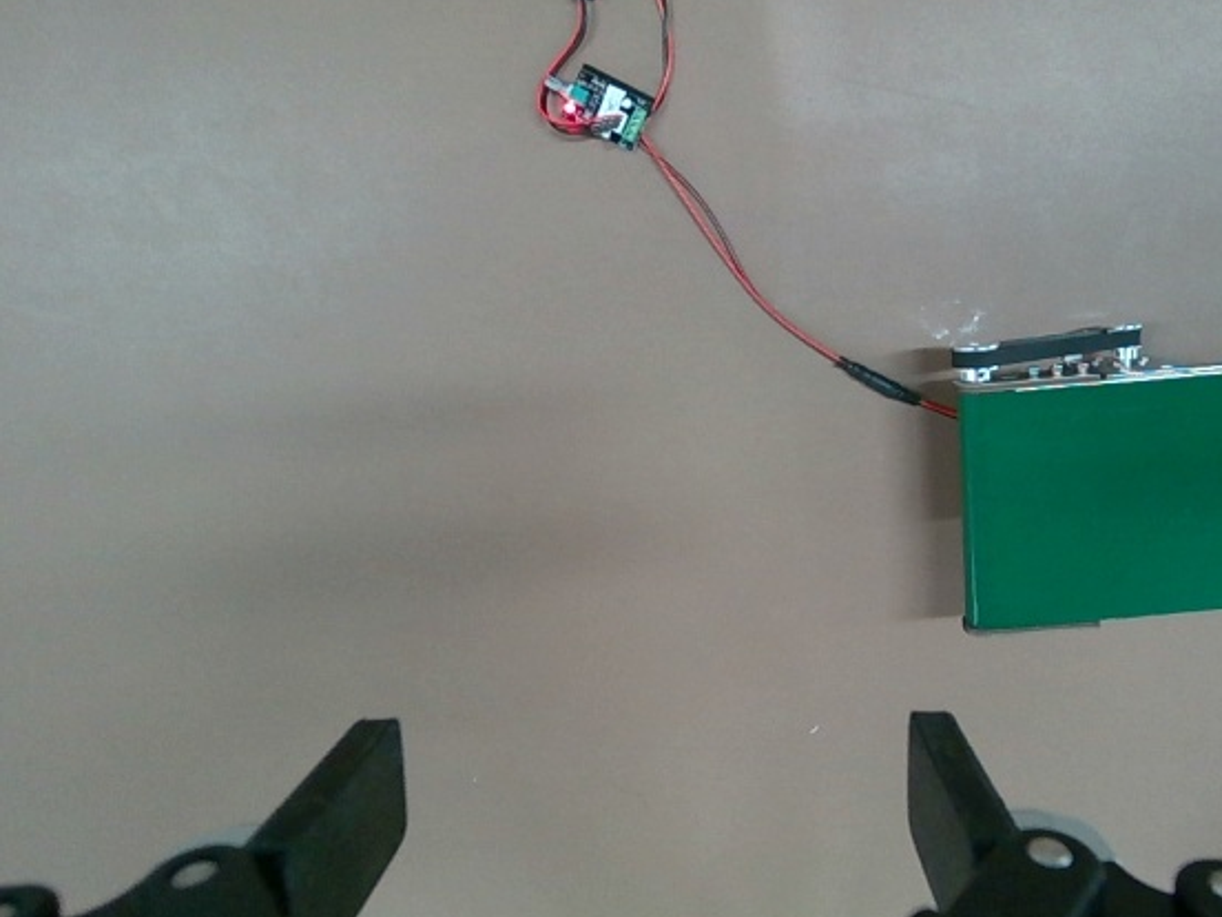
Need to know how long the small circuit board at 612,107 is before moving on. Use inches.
Maybe 2.0 in.
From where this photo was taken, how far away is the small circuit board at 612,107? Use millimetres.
Roughly 525 mm.
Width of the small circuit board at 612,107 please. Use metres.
Best guess: 0.033 m.
